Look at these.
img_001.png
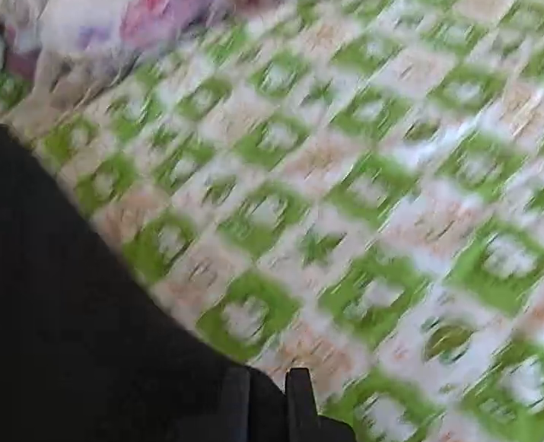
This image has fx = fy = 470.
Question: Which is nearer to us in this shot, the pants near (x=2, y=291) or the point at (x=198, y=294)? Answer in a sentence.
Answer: The pants near (x=2, y=291) sit closer.

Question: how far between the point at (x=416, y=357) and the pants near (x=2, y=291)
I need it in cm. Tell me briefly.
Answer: Straight line: 18.2 cm.

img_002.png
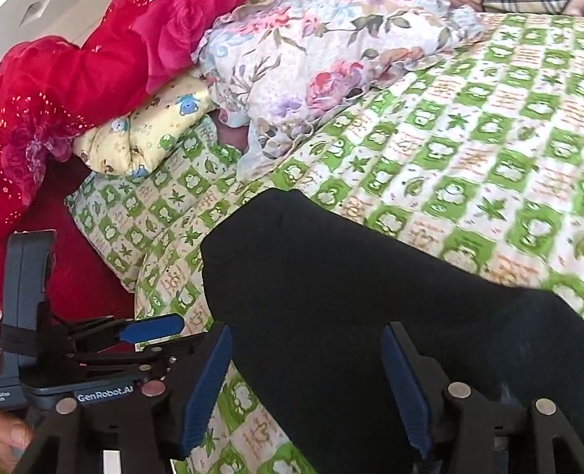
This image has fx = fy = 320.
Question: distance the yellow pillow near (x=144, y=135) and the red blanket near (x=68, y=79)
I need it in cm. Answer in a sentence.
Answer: My estimate is 14.8 cm.

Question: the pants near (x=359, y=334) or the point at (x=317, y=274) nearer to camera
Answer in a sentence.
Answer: The pants near (x=359, y=334) are the nearer one.

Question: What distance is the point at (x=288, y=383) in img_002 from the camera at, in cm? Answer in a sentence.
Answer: The camera is 18.2 cm from the point at (x=288, y=383) in img_002.

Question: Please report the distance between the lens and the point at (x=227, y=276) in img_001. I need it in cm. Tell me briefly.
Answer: Roughly 24.3 cm.

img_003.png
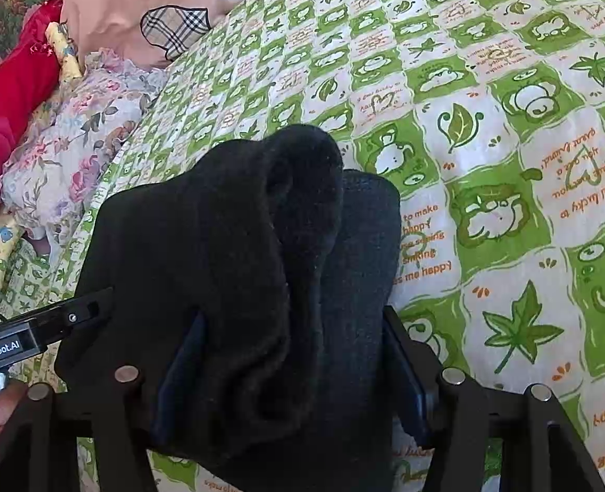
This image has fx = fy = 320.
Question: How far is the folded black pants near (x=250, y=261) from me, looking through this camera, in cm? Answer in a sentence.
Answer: It's 9.4 cm away.

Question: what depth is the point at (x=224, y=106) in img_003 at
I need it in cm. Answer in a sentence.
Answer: The point at (x=224, y=106) in img_003 sits about 32.6 cm away.

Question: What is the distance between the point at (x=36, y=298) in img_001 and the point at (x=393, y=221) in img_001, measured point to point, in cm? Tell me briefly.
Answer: Best guess: 17.5 cm.

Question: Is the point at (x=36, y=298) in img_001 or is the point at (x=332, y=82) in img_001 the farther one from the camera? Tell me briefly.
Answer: Looks like the point at (x=332, y=82) in img_001.

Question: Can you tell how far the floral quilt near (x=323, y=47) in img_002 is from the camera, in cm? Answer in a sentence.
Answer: It's roughly 38.6 cm from the lens.

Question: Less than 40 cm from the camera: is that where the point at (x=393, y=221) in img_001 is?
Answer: yep

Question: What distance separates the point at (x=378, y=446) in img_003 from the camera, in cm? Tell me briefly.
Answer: About 8.9 cm from the camera.

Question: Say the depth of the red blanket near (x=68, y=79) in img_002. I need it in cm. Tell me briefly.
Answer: Approximately 27.6 cm.

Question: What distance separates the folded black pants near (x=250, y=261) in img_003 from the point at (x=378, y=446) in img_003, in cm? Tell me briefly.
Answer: roughly 7.4 cm

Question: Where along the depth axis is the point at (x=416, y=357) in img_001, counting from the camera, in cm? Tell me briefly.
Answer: Depth: 18.8 cm.

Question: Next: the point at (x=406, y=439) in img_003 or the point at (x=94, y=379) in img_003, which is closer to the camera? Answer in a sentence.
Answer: The point at (x=406, y=439) in img_003 is closest.

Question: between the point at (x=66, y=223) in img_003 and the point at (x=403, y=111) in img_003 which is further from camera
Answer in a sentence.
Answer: The point at (x=66, y=223) in img_003 is further away.

